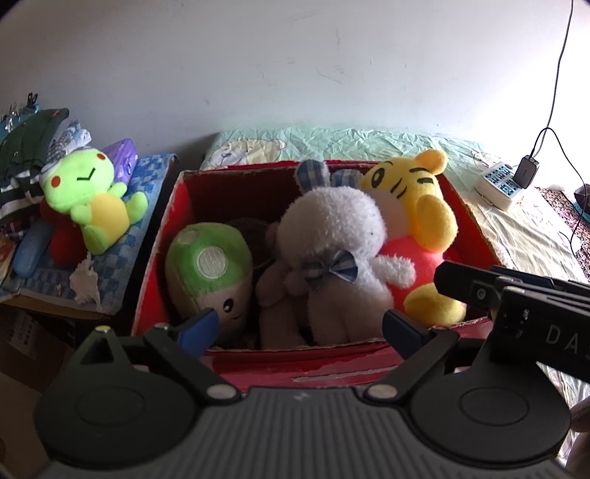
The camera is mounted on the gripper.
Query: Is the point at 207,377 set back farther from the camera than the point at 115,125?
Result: no
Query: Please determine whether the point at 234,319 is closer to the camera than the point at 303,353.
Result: no
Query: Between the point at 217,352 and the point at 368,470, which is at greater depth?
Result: point at 217,352
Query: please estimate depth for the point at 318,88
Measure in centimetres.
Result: 54.9
